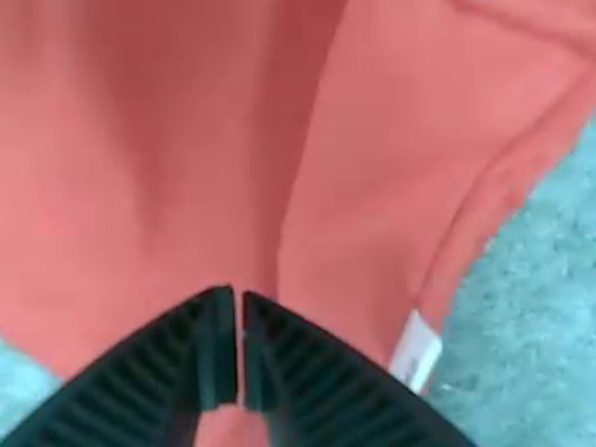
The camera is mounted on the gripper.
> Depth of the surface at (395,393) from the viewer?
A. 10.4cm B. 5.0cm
A.
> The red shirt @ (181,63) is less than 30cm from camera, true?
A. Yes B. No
A.
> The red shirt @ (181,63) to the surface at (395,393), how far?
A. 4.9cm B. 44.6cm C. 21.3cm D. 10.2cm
D.
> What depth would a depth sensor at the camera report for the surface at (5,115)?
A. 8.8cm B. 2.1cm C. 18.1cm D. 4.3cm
C.
